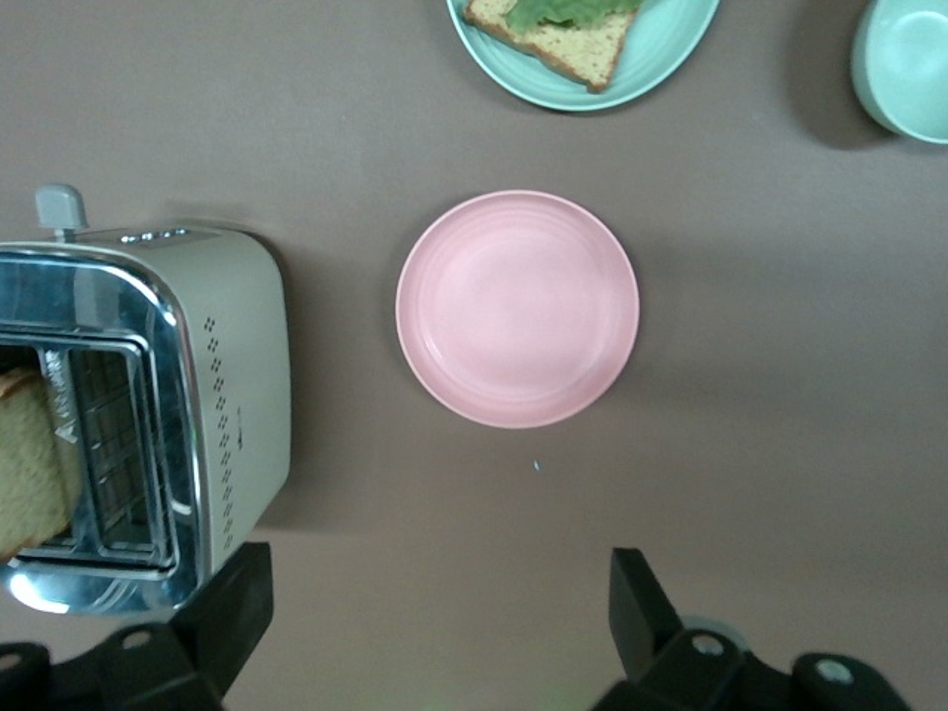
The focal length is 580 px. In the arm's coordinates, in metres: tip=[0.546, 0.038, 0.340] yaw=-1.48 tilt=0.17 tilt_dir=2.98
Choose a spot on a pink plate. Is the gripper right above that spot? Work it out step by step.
Pink plate: pixel (517, 328)
Where the gripper would land: (483, 333)
Gap right in the image ≈ 0.030 m
Gap up in the image ≈ 0.004 m
Image right, in the arm's axes = (cos(yaw), sin(yaw)) = (cos(-1.48), sin(-1.48)) = (0.091, -0.996)
Image up, in the arm's axes = (-sin(yaw), cos(yaw)) = (0.996, 0.091)
Move = gap right × image right + gap up × image up = 0.030 × (0.091, -0.996) + 0.004 × (0.996, 0.091) = (0.007, -0.030) m
New position = tip + move = (0.546, 0.038) + (0.007, -0.030) = (0.553, 0.008) m
Length of the move = √(0.007² + (-0.030)²) = 0.031 m
Lined up (within 0.02 m)? 0.031 ≥ 0.02, so no
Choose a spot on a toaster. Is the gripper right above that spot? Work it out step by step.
Toaster: pixel (222, 385)
Where the gripper would land: (483, 333)
Gap right in the image ≈ -0.166 m
Gap up in the image ≈ -0.005 m
Image right, in the arm's axes = (cos(yaw), sin(yaw)) = (cos(-1.48), sin(-1.48)) = (0.091, -0.996)
Image up, in the arm's axes = (-sin(yaw), cos(yaw)) = (0.996, 0.091)
Move = gap right × image right + gap up × image up = -0.166 × (0.091, -0.996) + (-0.005) × (0.996, 0.091) = (-0.020, 0.165) m
New position = tip + move = (0.546, 0.038) + (-0.020, 0.165) = (0.526, 0.203) m
Length of the move = √((-0.020)² + 0.165²) = 0.166 m
Lined up (within 0.02 m)? 0.166 ≥ 0.02, so no
